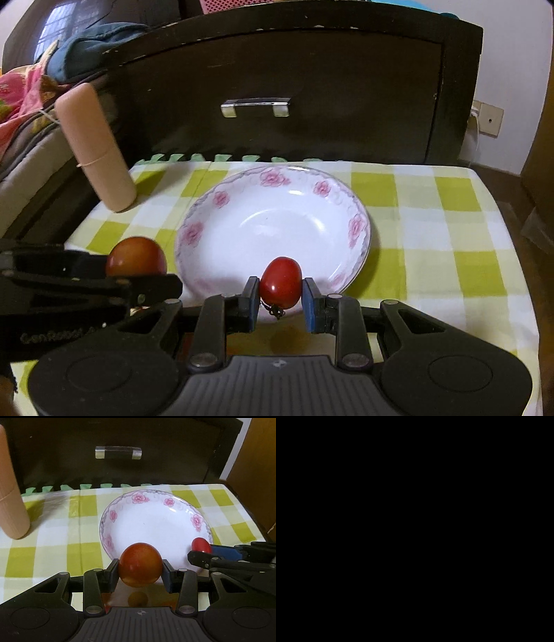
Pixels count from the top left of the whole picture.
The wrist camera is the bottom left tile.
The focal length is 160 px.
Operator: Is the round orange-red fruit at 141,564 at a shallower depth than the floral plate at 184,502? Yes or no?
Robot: yes
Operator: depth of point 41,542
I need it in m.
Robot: 0.225 meters
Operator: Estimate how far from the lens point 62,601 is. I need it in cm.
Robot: 6.3 centimeters
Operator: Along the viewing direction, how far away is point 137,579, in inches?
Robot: 5.1 inches
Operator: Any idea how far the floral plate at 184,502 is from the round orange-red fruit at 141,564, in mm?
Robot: 196 millimeters
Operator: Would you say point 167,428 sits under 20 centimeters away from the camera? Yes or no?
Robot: no
